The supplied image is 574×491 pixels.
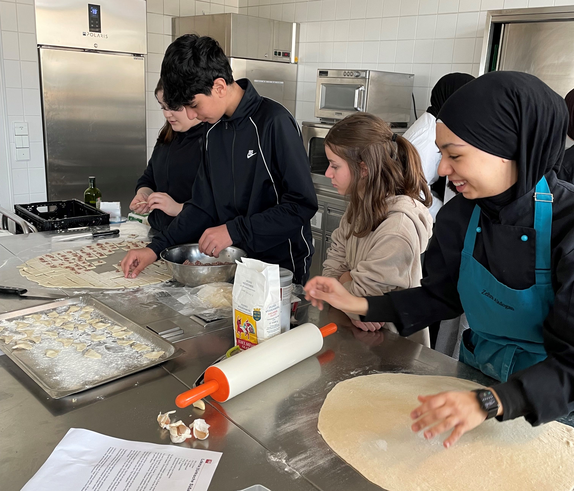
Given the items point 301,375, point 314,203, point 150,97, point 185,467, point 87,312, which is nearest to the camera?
point 185,467

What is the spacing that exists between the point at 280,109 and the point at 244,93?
5.8 inches

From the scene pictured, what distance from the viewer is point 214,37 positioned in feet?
13.7

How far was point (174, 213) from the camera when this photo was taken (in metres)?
2.32

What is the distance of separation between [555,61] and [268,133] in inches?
80.4

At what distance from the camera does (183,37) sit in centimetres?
180

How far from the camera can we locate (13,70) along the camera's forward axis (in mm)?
3533

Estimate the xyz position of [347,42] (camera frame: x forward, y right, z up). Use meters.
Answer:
(4.14, 0.48, 1.60)

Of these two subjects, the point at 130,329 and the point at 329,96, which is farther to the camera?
the point at 329,96

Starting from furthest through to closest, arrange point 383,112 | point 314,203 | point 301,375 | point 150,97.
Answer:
point 150,97 > point 383,112 > point 314,203 > point 301,375

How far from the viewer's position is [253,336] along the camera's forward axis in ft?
4.07

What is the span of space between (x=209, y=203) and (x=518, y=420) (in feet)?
4.61

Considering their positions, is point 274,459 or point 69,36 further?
point 69,36

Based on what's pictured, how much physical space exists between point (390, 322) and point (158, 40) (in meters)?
3.86

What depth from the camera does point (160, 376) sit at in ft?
3.84

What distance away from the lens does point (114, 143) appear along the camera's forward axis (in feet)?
13.3

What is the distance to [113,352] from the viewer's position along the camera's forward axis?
1.26 meters

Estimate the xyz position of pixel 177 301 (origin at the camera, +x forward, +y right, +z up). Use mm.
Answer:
(1614, -337, -172)

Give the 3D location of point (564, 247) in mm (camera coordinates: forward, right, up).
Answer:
(1038, 548, -5)

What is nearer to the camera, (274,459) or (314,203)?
(274,459)

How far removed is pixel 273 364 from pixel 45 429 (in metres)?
0.46

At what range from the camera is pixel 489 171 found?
107 centimetres

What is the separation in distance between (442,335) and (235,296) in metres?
1.71
